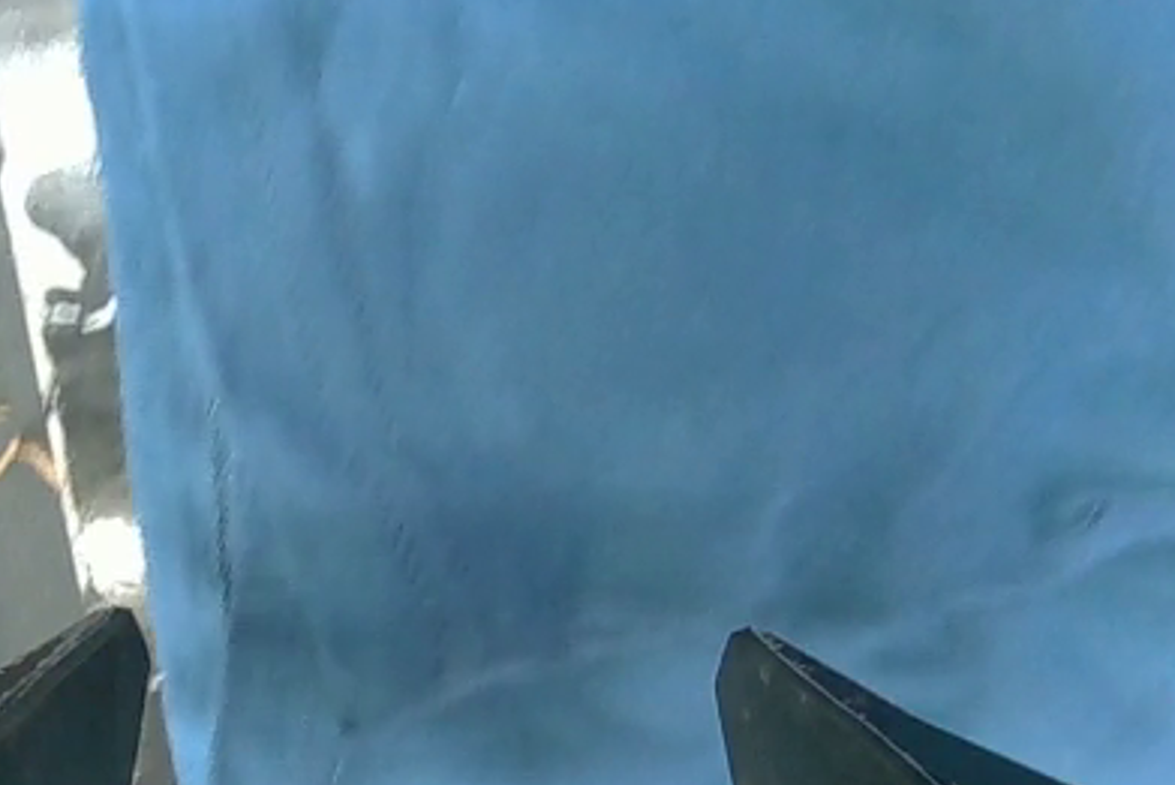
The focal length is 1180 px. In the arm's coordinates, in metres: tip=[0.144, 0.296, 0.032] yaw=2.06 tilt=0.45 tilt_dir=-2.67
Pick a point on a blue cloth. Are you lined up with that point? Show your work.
Blue cloth: at (692, 203)
Where the gripper would land: (419, 588)
Offset right in the picture ≈ 0.034 m
Offset up in the picture ≈ 0.053 m
Picture right, in the arm's axes = (cos(yaw), sin(yaw)) = (cos(2.06), sin(2.06)) = (-0.470, 0.883)
Picture up, in the arm's axes = (-sin(yaw), cos(yaw)) = (-0.883, -0.470)
Move = offset right × picture right + offset up × picture up = 0.034 × (-0.470, 0.883) + 0.053 × (-0.883, -0.470) = (-0.063, 0.005) m
New position = tip + move = (0.144, 0.296) + (-0.063, 0.005) = (0.081, 0.301) m
Length of the move = √((-0.063)² + 0.005²) = 0.063 m
Lined up (within 0.02 m)? 0.063 ≥ 0.02, so no
